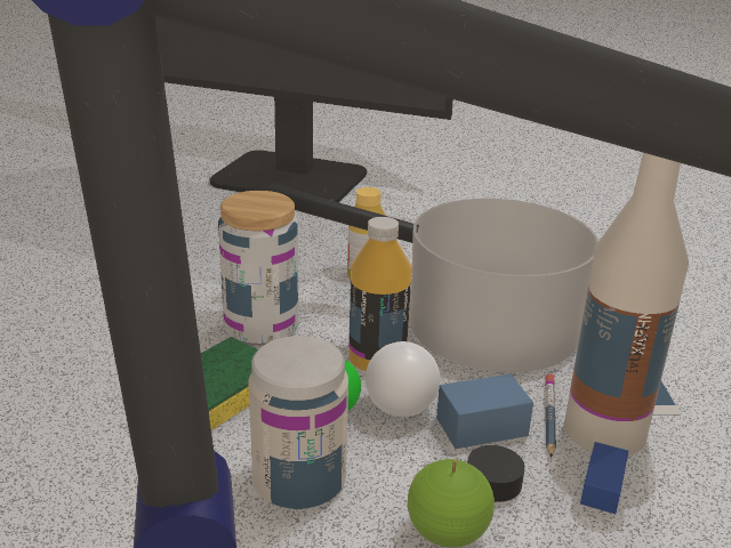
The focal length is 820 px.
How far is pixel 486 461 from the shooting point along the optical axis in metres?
0.70

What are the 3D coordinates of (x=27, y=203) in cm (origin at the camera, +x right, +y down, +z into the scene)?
(-49.7, -10.3, 121.3)

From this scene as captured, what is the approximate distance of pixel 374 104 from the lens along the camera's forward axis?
4.024 feet

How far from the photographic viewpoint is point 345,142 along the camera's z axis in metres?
1.51

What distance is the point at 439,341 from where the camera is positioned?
87.9 centimetres

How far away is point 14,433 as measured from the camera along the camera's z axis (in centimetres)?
74.9

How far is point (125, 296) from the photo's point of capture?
1.237ft

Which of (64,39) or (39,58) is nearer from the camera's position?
(64,39)

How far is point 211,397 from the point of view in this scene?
0.76 m

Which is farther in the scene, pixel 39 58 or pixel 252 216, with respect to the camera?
pixel 39 58

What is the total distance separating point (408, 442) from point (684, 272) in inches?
11.15

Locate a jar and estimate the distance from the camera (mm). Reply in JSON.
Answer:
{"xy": [258, 266], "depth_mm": 842}

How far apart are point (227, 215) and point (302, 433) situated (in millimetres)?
284

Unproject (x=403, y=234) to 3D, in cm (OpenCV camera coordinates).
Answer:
(4.2, -4.3, 90.5)

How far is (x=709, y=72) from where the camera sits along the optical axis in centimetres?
208.2

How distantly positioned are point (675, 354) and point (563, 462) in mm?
246

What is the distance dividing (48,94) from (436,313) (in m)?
1.21

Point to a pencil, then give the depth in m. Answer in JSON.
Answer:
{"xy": [551, 414], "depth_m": 0.785}

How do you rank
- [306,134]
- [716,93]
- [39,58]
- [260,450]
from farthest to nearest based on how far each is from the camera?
[39,58] > [306,134] > [260,450] > [716,93]

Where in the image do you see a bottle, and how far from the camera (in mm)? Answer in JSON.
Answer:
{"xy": [629, 315], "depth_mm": 680}
